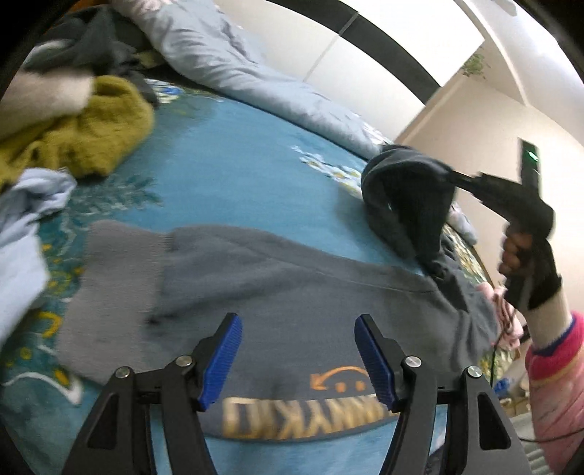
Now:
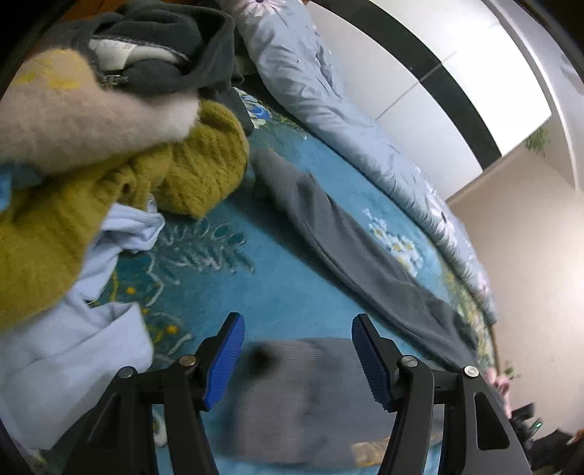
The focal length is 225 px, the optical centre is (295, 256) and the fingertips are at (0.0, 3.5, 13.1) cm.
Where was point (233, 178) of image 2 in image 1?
[134, 130]
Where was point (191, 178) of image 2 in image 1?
[93, 139]
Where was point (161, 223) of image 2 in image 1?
[72, 185]
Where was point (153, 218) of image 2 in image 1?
[62, 178]
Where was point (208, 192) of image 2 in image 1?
[111, 146]
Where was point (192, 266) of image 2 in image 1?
[101, 213]
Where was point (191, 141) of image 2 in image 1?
[90, 111]
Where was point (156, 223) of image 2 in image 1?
[68, 185]
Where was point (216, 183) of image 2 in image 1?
[118, 137]
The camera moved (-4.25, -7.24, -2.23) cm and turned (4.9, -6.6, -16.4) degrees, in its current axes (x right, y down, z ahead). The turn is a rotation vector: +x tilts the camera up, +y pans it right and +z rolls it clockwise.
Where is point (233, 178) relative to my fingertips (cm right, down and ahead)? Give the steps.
Match in image 1: (134, 130)
Lens distortion: too large to triangulate
Depth by eye ≈ 20.1 cm
Right of the camera ≈ -5.9 cm
Down from the camera ≈ -7.6 cm
From the fingertips = (right, down, depth) - fingertips = (-5.9, -7.6, 20.1) - (0.0, 3.5, 13.1) = (-5.9, -11.1, 7.0) cm
Between the fingers? no
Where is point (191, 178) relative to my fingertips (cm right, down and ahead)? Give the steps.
Match in image 1: (93, 139)
Lens distortion: too large to triangulate
Depth by eye ≈ 17.0 cm
Right of the camera ≈ -9.0 cm
Down from the camera ≈ -6.8 cm
From the fingertips = (right, down, depth) - fingertips = (-9.0, -6.8, 17.0) - (0.0, 3.5, 13.1) = (-9.0, -10.3, 3.9) cm
Between the fingers? no
